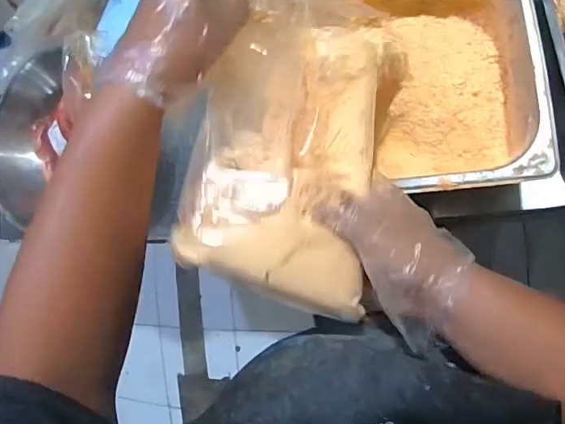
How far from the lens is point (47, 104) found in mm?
713

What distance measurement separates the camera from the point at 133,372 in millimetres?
1723

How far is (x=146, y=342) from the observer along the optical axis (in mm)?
1678

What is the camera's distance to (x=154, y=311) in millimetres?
1656

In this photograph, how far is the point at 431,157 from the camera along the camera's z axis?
20.10 inches

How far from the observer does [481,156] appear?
515mm

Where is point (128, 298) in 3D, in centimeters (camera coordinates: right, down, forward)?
(-11.1, 6.3, 34.0)

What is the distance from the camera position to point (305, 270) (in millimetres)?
332

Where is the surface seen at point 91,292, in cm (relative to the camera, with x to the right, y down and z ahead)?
(-12.5, 5.4, 30.3)

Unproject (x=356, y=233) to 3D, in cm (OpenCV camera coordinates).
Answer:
(4.8, 1.5, 32.2)

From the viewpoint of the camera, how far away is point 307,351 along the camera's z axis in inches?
15.45

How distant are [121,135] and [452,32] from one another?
40.3 cm

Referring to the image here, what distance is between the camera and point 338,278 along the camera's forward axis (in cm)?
33.7
